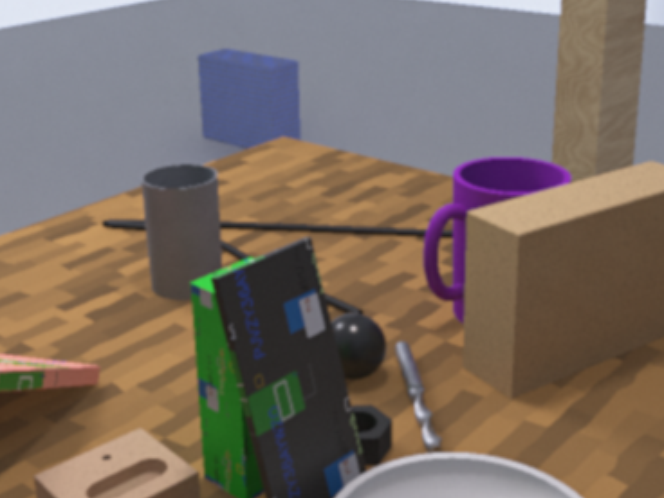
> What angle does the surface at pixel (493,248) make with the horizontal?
90 degrees
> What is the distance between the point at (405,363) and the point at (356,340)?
3.9 centimeters
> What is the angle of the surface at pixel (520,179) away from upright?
1 degree
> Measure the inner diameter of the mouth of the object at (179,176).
5.2 centimeters
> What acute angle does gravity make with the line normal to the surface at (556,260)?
90 degrees
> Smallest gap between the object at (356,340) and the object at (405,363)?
1.1 centimeters
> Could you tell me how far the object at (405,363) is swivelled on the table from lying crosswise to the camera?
85 degrees
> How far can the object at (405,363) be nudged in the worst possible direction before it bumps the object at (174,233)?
15.7 centimeters
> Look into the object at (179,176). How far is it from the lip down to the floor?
8.0 centimeters
